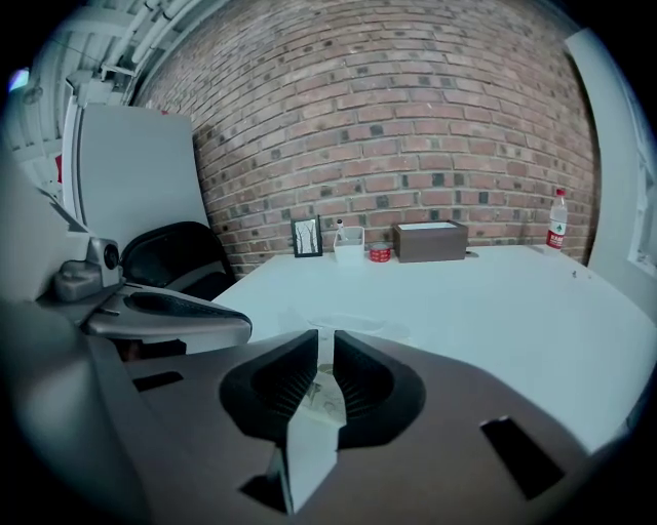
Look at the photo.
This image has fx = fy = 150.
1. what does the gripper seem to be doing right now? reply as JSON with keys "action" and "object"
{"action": "holding something between its jaws", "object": "thin whitish item, exact identity unclear"}
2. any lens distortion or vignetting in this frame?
Yes, it's a strong fisheye view with curved lines and dark corners.
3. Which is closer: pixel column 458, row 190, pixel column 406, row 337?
Pixel column 406, row 337, it seems.
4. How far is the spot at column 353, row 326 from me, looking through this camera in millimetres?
243mm, roughly.
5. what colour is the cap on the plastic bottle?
The bottle cap is red.
